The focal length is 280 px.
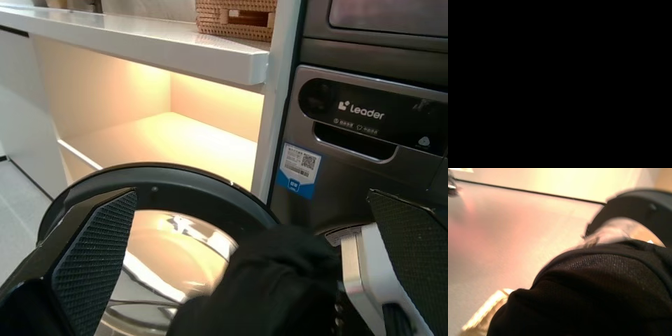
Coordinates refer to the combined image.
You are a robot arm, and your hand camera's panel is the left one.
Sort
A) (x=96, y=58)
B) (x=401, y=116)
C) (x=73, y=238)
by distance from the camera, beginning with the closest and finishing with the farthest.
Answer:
(x=73, y=238) < (x=401, y=116) < (x=96, y=58)

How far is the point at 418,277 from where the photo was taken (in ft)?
0.267

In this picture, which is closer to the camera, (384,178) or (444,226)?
(444,226)

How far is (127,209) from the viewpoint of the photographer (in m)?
0.102

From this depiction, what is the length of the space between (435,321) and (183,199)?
0.300 meters

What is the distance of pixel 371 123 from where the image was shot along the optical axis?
0.300 metres

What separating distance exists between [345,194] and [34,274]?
352 mm

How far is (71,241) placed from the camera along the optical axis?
7.1cm

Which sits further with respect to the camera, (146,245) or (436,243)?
(146,245)

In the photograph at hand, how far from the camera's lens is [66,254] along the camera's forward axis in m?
0.068

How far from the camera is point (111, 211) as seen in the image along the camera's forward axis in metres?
0.090

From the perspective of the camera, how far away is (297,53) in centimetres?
32.7

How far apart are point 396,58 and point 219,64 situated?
0.187 meters

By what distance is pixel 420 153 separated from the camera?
28.1 centimetres

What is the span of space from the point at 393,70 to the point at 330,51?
0.067 m

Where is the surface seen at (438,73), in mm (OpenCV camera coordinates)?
(202, -91, 251)

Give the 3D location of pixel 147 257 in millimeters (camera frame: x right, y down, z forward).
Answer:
(-104, 120, 376)
